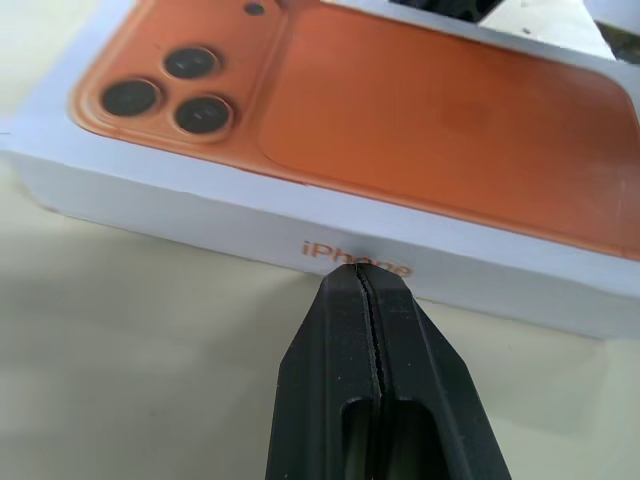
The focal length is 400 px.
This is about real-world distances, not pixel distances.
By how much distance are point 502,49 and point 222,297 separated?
0.115m

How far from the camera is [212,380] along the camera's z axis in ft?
0.291

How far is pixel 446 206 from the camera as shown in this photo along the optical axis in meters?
0.090

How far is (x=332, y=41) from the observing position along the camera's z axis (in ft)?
0.371

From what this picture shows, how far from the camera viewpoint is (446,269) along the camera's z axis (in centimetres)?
9.0

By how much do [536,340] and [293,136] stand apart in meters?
0.086

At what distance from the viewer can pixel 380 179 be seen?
0.299ft

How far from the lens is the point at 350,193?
8.8cm

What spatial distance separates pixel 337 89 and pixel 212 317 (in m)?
0.067

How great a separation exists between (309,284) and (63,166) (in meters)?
0.063

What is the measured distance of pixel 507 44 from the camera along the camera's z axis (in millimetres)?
127

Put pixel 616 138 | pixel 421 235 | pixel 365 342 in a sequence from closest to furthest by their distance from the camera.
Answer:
pixel 365 342, pixel 421 235, pixel 616 138

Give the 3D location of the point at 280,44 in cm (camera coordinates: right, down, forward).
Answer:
(-1.1, -5.5, 11.0)

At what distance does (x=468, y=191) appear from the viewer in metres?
0.093

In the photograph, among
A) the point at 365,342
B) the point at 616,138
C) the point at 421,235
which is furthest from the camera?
the point at 616,138

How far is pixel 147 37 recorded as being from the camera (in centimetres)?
10.5

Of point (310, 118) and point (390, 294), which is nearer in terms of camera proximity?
point (390, 294)

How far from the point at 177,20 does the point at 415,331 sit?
0.104 meters

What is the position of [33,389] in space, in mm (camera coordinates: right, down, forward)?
(-62, 32, 84)

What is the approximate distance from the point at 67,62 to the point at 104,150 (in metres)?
0.032

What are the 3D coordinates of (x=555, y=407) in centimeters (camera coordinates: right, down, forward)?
(6.0, 4.3, 10.0)

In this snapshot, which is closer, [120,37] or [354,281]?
[354,281]

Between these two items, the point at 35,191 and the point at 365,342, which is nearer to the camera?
the point at 365,342
